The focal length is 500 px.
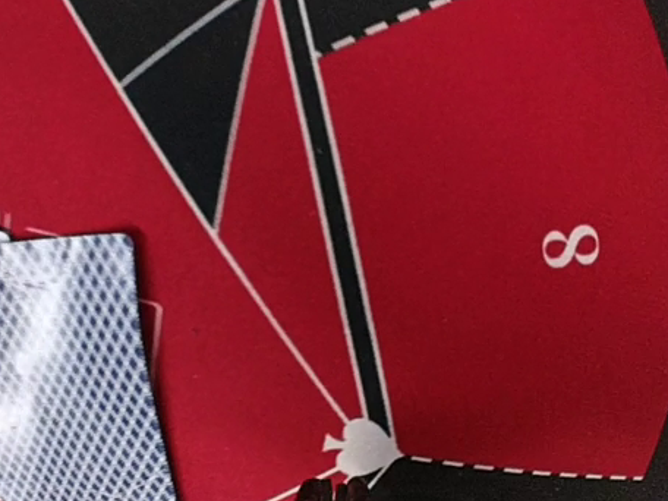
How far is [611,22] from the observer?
0.093 m

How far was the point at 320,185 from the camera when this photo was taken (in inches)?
4.02

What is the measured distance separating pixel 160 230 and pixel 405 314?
0.184 feet

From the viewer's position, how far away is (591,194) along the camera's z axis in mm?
98

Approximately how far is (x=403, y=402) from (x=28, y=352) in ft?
0.307

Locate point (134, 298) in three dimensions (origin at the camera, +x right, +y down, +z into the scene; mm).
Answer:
(-44, 11, 104)

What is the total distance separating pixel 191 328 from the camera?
10.8 centimetres

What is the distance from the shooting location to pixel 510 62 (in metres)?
0.096

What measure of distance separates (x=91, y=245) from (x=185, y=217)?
24mm

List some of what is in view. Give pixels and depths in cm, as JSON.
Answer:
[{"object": "face-down card", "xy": [59, 384], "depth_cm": 11.0}]

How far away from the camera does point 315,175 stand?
10.2 centimetres

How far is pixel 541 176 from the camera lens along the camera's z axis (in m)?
0.099

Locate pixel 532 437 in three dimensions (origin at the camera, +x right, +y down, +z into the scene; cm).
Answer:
(4.6, 4.4, 10.5)

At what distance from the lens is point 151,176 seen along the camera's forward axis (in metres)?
0.104

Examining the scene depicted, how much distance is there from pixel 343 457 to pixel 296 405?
17 mm
